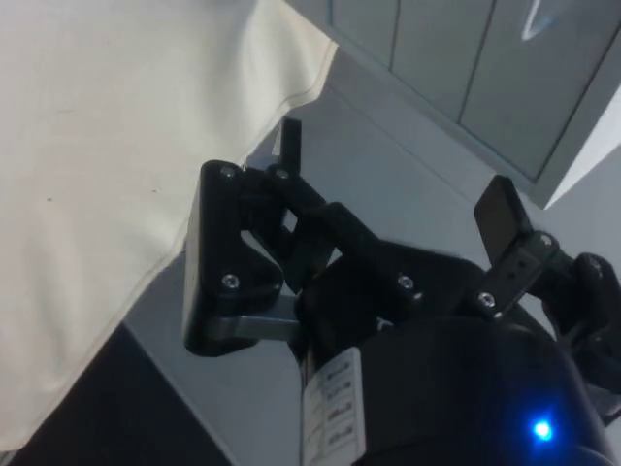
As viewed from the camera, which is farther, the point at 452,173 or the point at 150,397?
the point at 150,397

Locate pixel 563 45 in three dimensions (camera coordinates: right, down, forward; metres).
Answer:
(0.147, -0.116, 0.348)

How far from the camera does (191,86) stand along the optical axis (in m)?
0.60

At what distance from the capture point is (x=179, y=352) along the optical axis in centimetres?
148.7

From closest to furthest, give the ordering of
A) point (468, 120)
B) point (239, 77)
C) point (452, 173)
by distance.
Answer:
point (468, 120) → point (239, 77) → point (452, 173)

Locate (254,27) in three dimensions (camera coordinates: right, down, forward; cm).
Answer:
(-5.8, -21.4, 58.9)

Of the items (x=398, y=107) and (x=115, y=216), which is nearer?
(x=115, y=216)

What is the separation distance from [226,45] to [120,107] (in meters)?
0.12

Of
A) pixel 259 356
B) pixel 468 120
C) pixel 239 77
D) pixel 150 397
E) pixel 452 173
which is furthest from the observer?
pixel 150 397

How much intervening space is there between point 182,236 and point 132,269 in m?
0.07

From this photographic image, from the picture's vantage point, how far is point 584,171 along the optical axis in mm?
447

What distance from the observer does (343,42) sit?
20.88 inches

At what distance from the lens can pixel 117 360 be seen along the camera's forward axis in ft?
5.08

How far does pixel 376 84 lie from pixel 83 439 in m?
1.15

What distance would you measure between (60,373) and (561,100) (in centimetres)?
69.4

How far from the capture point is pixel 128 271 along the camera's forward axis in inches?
29.45

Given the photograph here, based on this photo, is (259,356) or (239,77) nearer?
(239,77)

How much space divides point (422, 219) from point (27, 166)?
92.7 centimetres

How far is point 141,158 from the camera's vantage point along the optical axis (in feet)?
2.05

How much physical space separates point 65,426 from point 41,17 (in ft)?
4.41

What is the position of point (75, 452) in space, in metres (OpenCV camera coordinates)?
(-0.603, 0.533, 1.513)

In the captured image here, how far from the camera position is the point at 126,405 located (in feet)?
4.97

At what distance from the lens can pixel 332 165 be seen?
1.41m
